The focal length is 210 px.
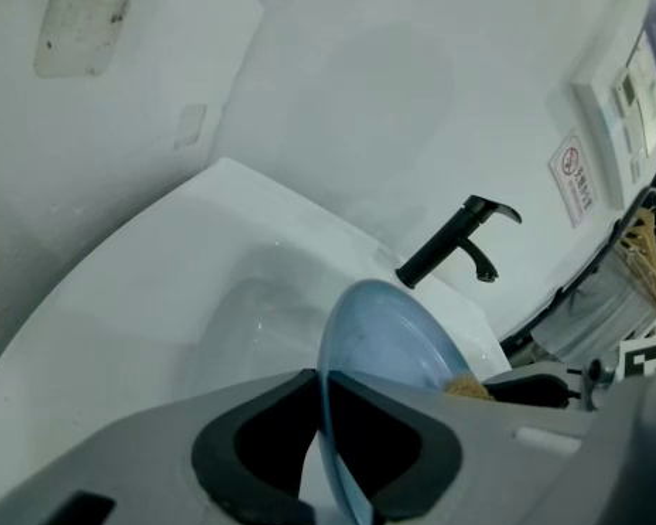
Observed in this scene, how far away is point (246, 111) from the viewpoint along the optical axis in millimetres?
276

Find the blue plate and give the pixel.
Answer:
(395,333)

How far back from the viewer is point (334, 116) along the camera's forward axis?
0.291 meters

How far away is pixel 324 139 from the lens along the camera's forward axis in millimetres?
311

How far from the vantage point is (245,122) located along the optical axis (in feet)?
0.939

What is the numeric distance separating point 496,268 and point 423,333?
1.315ft

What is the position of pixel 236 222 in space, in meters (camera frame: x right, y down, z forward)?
(-0.097, -0.043, 0.215)

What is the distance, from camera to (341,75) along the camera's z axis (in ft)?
0.834

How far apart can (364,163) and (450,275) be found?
320 millimetres

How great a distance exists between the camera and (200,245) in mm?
169

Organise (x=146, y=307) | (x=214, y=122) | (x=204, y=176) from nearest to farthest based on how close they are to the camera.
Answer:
(x=146, y=307)
(x=204, y=176)
(x=214, y=122)

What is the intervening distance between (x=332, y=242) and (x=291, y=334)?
0.139 m

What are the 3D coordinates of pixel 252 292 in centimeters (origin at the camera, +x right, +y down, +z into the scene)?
(-9.0, 3.5, 24.3)

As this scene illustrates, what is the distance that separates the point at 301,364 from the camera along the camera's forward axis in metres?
0.252

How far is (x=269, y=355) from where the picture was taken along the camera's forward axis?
233 millimetres

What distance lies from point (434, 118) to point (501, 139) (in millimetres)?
146

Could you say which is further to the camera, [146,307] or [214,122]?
[214,122]

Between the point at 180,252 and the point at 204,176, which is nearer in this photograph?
the point at 180,252
